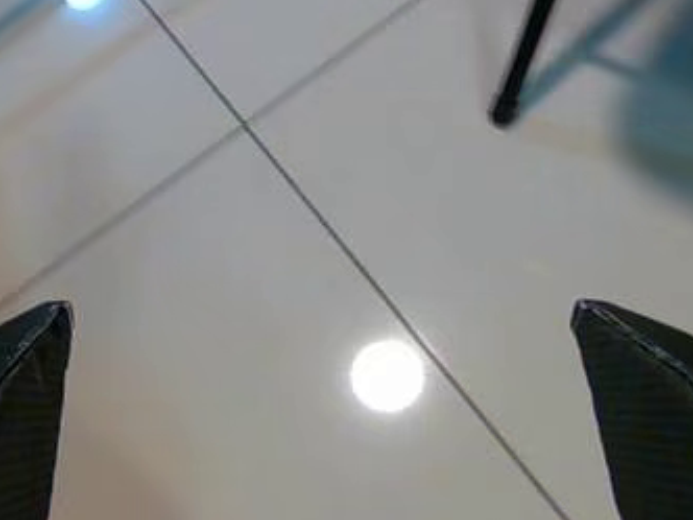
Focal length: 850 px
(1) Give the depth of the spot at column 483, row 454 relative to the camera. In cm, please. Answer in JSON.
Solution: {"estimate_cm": 71.5}
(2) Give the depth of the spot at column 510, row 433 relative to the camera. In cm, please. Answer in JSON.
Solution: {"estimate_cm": 71.9}
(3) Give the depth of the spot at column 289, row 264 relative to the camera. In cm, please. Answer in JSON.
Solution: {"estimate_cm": 78.7}
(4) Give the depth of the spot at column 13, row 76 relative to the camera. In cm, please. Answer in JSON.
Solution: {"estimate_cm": 87.9}
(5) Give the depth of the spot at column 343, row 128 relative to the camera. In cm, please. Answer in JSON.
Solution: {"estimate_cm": 82.3}
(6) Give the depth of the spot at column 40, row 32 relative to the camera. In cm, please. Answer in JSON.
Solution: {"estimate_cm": 89.3}
